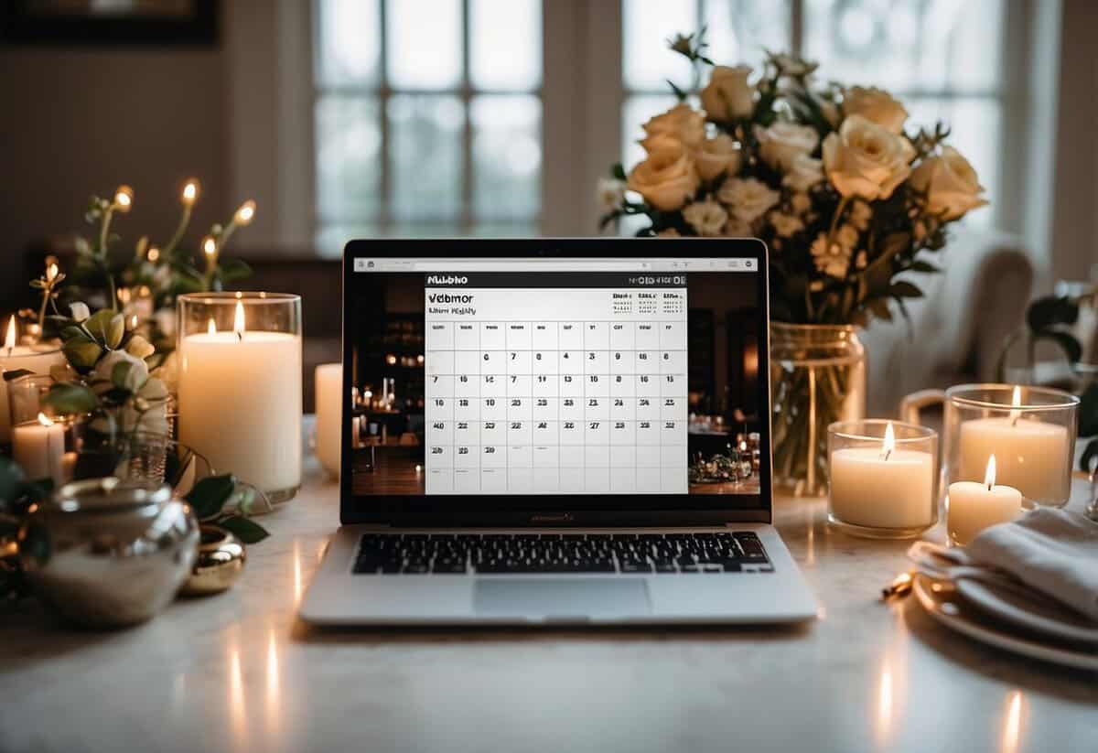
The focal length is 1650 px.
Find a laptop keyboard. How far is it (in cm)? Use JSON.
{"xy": [560, 554], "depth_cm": 114.7}
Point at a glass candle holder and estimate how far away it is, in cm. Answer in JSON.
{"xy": [242, 386], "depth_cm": 127.9}
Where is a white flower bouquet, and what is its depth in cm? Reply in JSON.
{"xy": [806, 218], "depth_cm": 134.3}
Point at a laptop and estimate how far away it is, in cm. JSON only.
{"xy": [554, 435], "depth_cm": 122.6}
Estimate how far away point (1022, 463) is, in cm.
126.8
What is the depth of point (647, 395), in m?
1.235
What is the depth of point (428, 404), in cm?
122.9
